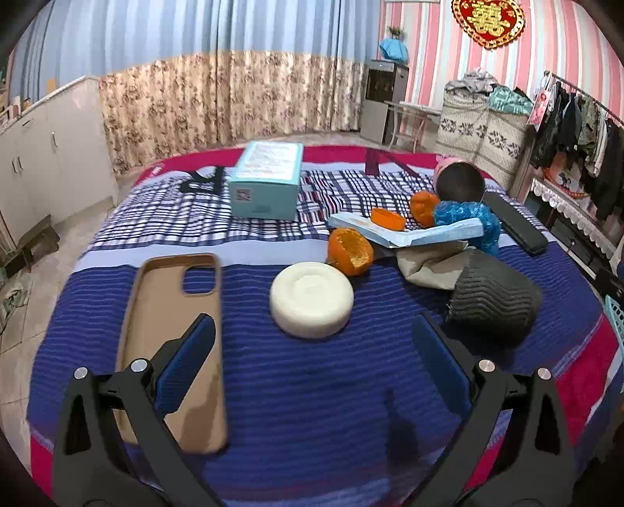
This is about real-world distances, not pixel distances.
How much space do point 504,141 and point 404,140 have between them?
123.8 centimetres

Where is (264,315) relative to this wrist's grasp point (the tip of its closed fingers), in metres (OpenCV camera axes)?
(-0.033, 0.011, 0.029)

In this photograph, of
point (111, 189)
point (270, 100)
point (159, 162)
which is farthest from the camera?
point (270, 100)

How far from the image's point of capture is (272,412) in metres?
0.110

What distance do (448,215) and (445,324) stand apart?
111 mm

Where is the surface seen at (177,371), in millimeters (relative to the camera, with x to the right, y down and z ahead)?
(-47, 43, 67)

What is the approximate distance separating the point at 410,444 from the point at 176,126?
89.58 inches

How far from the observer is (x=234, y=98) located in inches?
70.63

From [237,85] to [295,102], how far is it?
0.666 metres

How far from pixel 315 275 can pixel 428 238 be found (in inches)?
3.85

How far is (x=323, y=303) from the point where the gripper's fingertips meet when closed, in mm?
27

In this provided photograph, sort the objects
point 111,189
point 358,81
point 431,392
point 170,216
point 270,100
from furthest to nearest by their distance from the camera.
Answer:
point 358,81, point 270,100, point 111,189, point 170,216, point 431,392

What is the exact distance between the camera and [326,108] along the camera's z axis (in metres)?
2.382

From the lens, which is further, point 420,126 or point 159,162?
point 420,126

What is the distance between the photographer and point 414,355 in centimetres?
14.2

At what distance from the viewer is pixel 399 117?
224.6cm

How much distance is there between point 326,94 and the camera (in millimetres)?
2265

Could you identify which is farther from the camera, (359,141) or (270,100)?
(359,141)

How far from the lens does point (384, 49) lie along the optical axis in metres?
1.890

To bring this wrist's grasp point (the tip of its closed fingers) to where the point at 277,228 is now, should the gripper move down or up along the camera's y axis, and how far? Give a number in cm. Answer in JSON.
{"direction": "up", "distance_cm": 5.5}

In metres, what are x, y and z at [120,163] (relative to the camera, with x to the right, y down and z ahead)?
(-1.602, -0.705, 1.444)

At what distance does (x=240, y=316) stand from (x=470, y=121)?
2.144m

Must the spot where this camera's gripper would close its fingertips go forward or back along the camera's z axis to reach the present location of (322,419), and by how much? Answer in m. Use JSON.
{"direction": "back", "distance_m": 0.021}

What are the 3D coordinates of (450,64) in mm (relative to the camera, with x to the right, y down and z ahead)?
(1425, -1892, 1616)

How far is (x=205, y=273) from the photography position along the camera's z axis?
178 millimetres

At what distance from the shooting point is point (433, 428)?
101mm

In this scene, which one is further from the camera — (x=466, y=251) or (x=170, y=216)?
(x=170, y=216)
